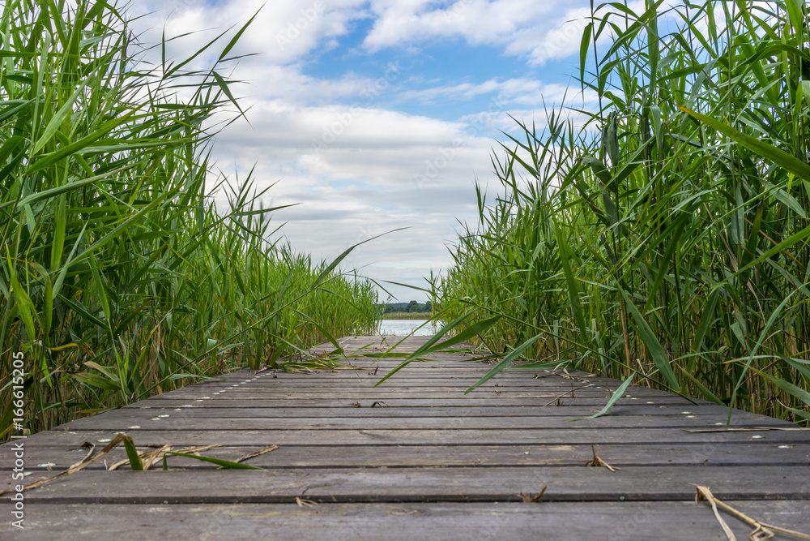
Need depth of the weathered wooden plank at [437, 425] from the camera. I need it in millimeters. 1198 millimeters.
